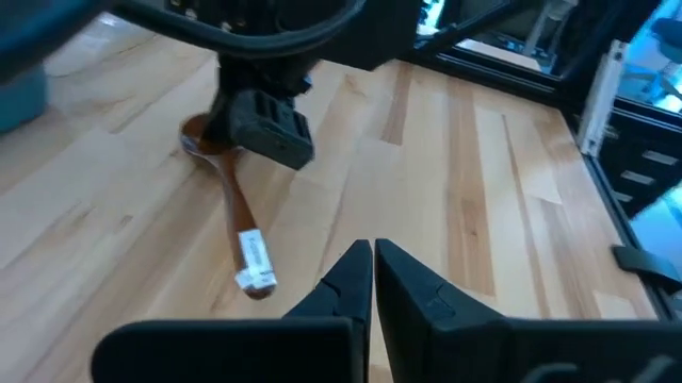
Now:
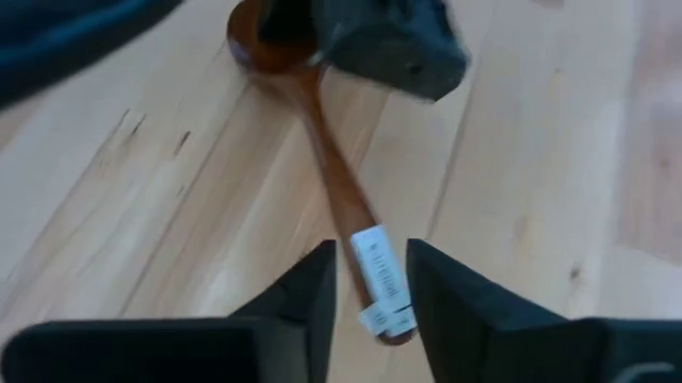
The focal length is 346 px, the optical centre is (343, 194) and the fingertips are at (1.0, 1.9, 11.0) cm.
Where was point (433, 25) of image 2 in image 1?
[293, 128]
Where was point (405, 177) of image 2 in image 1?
[298, 244]
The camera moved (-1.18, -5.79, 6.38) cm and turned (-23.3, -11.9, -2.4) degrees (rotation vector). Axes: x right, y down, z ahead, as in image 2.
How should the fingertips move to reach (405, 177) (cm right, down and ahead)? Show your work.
In image 1: (298, 244)
Lens distortion: small
Corrected for the turn = (298, 244) rotated by (23.3, 11.9, 2.4) degrees = (372, 100)
Parallax in y = 100 - 177 = -77 px
Pixels from centre = 100 - 194 = -94 px
Depth = (focal length × move down - pixels from centre × move ahead) / parallax = (346 × (-5.79) - (-94) × 6.38) / (-77) = (-2003.34 - (-599.72)) / (-77) = -1403.62 / (-77) = 18.2 cm
Right of the camera = (x - centre x) × depth / focal length = (405 - 343) × 18.2 / 346 = 3.3 cm
Down from the camera = (y - centre y) × depth / focal length = (177 - 194) × 18.2 / 346 = -0.9 cm
From the fingertips = (right, down, depth) - fingertips = (3.3, -0.9, 18.2) - (1.0, 1.9, 11.0) = (2.3, -2.8, 7.2) cm
Between the fingers? no
